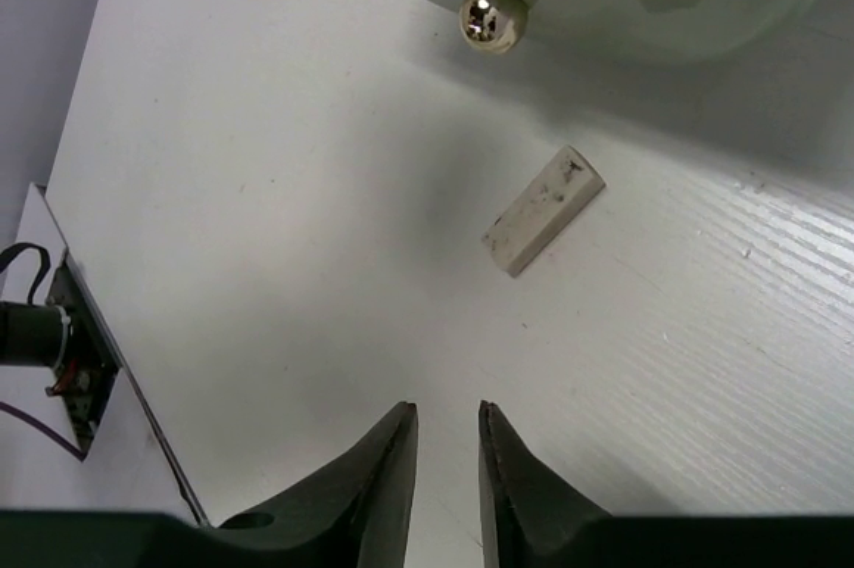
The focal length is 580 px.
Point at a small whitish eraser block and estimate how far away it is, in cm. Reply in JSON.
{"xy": [567, 184], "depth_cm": 22.6}
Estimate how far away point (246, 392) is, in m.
0.382
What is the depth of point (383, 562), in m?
0.110
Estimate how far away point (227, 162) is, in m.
0.425
